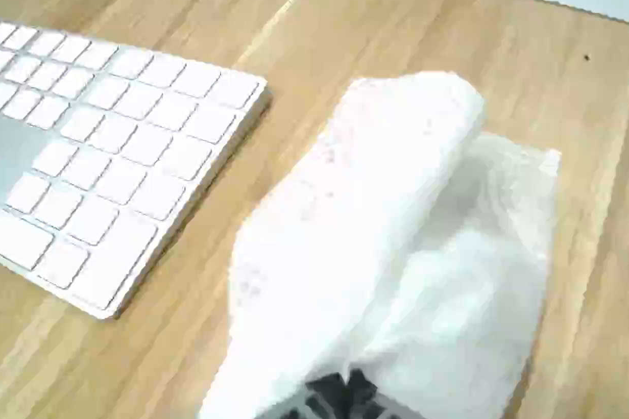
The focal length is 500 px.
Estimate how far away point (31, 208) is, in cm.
18.6
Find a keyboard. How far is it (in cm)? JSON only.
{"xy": [61, 151], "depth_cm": 19.8}
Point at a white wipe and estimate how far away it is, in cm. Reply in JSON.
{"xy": [392, 260], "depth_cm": 13.8}
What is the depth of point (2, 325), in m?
0.167
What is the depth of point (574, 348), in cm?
14.6
